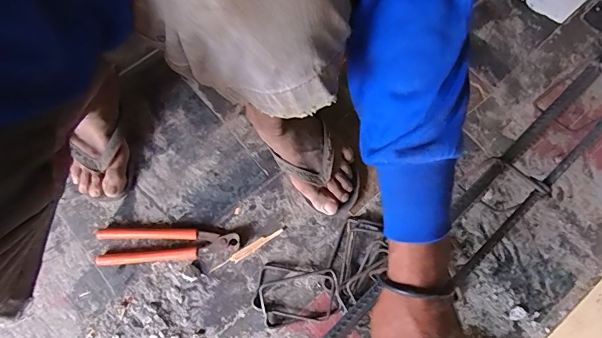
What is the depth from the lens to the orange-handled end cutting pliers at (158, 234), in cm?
62.1
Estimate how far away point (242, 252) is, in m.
0.628
